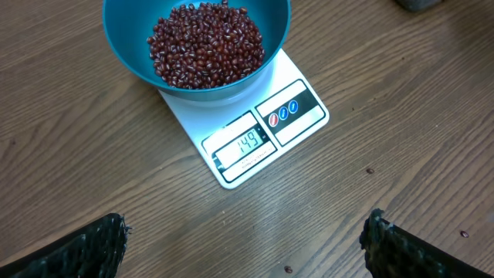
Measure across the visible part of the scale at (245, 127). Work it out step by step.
Real size ≈ 15.0 cm
Opposite edges: (193, 142), (299, 72)
Size in pixels = √((299 - 193)² + (142 - 72)²) = 127 px
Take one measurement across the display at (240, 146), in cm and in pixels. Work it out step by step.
Real size ≈ 5.1 cm
Opposite edges: (220, 160), (258, 135)
Size in pixels = √((258 - 220)² + (160 - 135)²) = 45 px
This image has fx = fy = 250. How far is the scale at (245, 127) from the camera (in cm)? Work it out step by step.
Depth = focal length × real size / size in pixels = 250 × 15.0 / 127 = 29.5 cm
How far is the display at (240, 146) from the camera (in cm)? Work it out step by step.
Depth = focal length × real size / size in pixels = 250 × 5.1 / 45 = 28.3 cm
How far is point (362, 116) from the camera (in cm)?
31.4
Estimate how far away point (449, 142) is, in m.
0.311
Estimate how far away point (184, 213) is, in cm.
27.7
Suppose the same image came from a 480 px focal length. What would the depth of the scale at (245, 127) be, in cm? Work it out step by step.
Depth = focal length × real size / size in pixels = 480 × 15.0 / 127 = 56.7 cm
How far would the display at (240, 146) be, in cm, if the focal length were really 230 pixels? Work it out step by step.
Depth = focal length × real size / size in pixels = 230 × 5.1 / 45 = 26.1 cm
